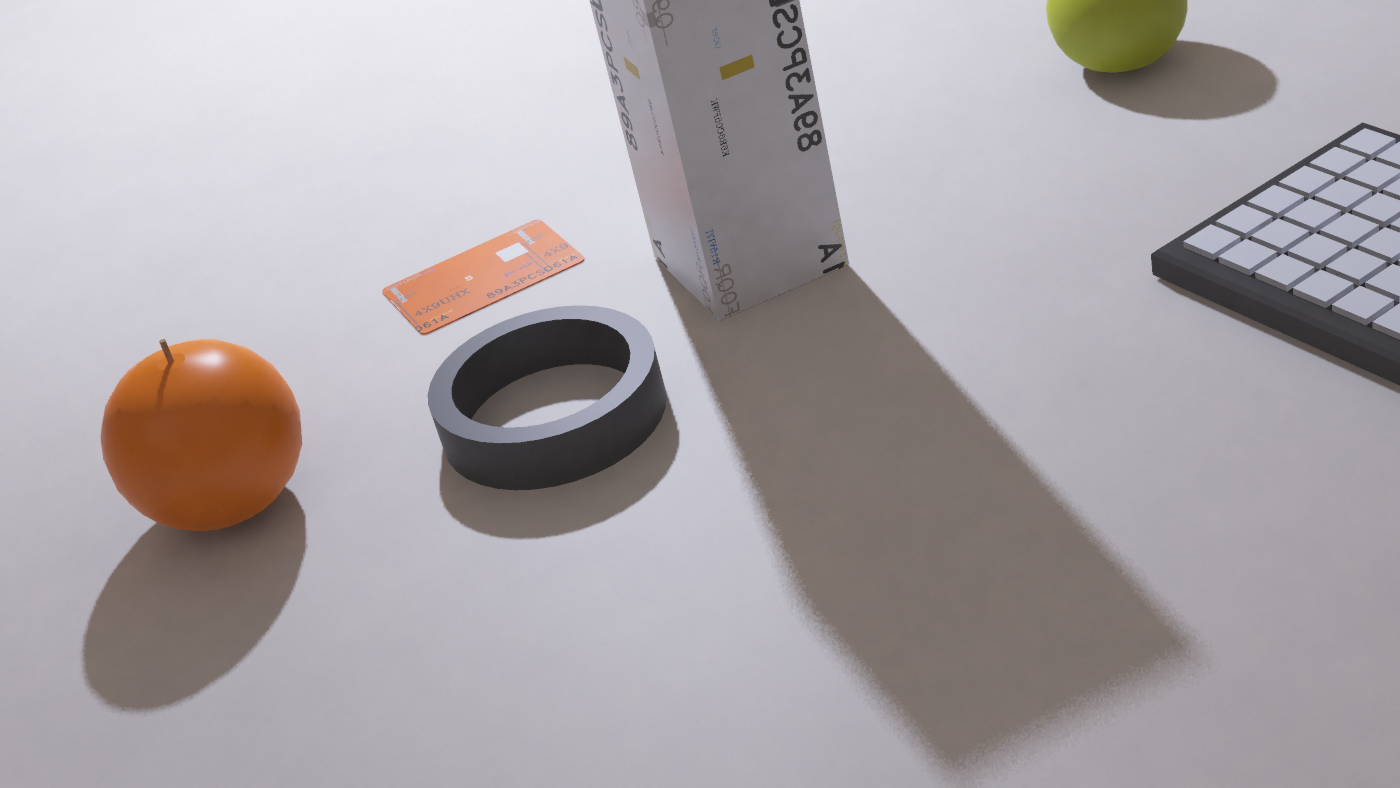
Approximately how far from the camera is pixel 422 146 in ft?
3.52

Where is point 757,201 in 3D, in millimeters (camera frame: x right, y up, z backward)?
(24, 82, -853)

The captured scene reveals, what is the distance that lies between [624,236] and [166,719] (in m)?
0.33

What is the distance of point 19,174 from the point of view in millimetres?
1150

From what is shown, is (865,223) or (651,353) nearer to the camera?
(651,353)

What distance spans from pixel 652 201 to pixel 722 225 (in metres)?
0.05

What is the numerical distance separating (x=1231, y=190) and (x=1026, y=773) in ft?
1.15

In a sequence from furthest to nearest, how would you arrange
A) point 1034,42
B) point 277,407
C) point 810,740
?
point 1034,42, point 277,407, point 810,740

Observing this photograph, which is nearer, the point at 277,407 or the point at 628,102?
the point at 277,407

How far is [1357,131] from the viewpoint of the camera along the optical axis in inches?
34.18

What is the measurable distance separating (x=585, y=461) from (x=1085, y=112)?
324mm

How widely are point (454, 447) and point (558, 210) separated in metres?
0.21

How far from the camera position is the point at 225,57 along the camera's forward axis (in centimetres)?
122.9

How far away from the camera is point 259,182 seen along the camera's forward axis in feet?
3.54

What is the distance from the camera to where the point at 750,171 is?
2.772ft

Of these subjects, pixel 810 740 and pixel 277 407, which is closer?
pixel 810 740

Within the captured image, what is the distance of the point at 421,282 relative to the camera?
954mm

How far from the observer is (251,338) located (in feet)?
3.10

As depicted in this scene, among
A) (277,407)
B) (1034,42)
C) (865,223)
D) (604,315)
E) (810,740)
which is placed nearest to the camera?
(810,740)

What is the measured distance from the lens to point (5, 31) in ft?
4.41

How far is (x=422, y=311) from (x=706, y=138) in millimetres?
180

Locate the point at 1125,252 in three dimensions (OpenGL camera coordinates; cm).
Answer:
(18.1, 6.0, -85.4)

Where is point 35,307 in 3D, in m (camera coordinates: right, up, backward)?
(-0.336, 0.044, -1.014)
